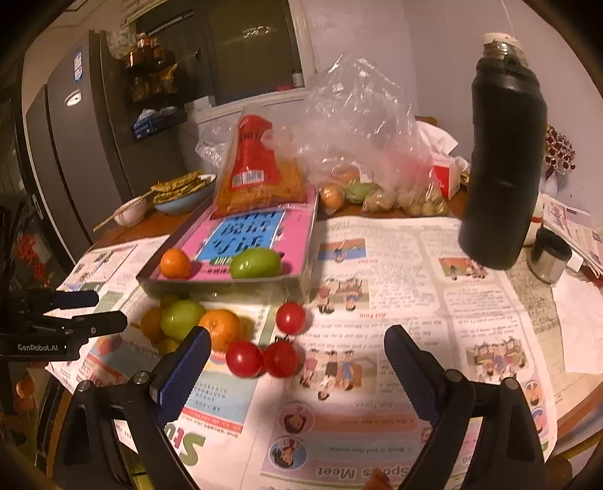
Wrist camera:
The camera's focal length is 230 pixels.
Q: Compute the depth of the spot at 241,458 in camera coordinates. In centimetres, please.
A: 11.9 cm from the camera.
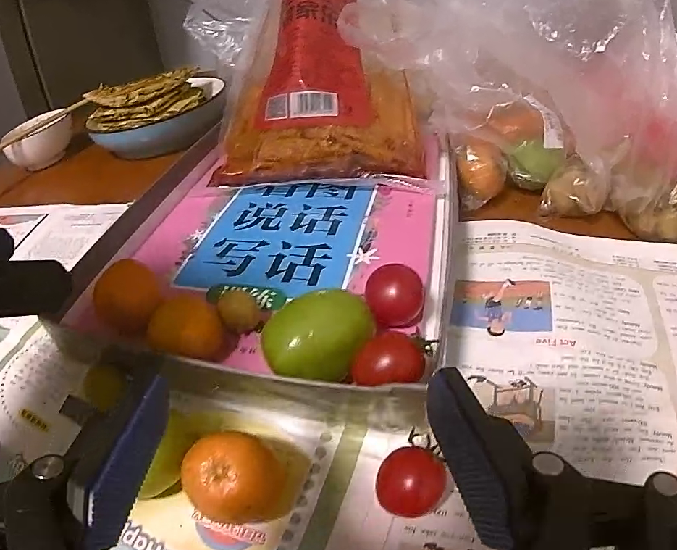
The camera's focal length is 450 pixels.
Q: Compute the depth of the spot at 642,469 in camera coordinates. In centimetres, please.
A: 16.0 cm from the camera.
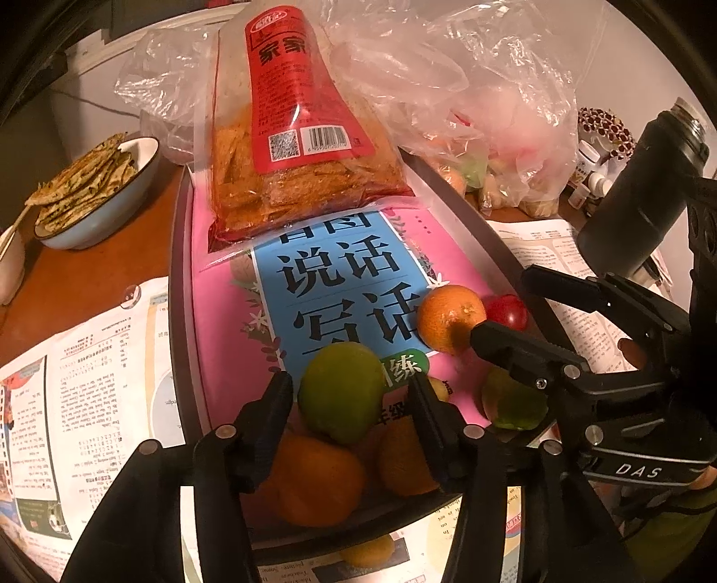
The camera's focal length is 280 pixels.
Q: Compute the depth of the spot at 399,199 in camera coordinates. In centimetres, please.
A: 22.9 cm from the camera.
